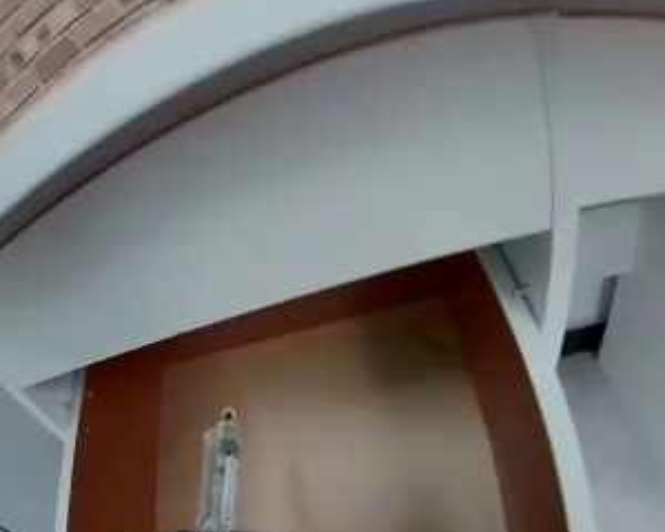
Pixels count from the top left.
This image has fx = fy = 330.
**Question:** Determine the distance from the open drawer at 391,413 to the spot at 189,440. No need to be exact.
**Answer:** Around 17 cm, point to point.

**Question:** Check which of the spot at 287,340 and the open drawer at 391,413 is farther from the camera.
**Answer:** Looks like the spot at 287,340.

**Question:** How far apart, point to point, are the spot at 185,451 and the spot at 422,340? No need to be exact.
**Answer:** It comes to 22 cm.

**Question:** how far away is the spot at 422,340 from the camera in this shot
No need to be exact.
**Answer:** The depth is 27 cm.

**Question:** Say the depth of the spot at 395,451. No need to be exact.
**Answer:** Around 22 cm.

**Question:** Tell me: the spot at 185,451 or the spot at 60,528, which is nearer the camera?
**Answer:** The nearer one is the spot at 60,528.

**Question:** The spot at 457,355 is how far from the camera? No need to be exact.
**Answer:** About 26 cm.

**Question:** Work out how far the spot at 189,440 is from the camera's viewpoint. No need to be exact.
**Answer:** Roughly 25 cm.

